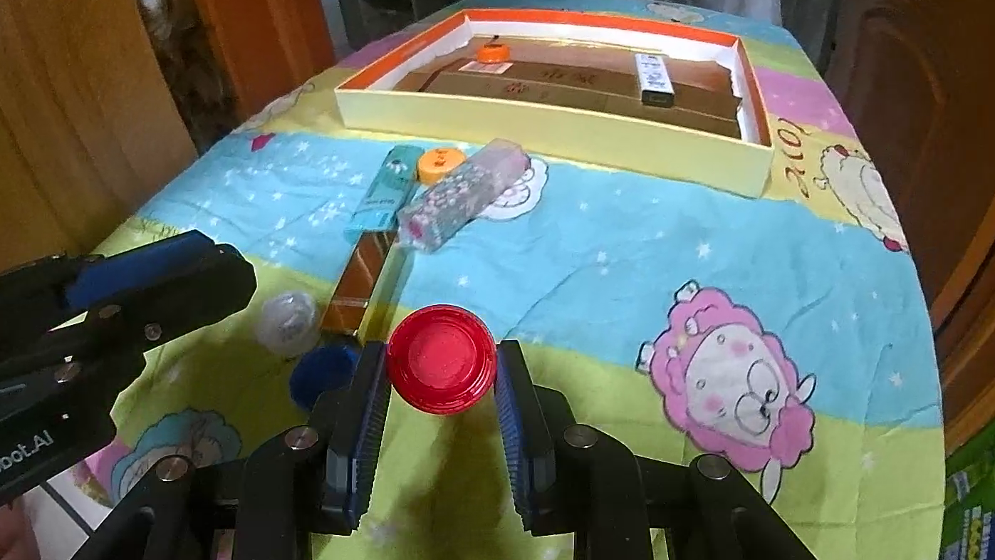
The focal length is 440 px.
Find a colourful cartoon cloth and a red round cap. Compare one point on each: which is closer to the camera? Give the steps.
Colourful cartoon cloth: at (692, 318), depth ≈ 15.9 cm
Red round cap: at (439, 354), depth ≈ 11.8 cm
Comparison: 11.8 < 15.9
Closer to the camera: red round cap
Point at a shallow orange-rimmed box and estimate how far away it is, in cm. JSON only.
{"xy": [601, 138], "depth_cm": 23.4}
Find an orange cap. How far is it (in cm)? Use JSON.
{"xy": [439, 161], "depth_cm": 25.5}
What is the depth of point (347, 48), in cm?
265.7
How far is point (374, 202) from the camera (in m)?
0.235
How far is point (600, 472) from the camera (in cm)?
6.7
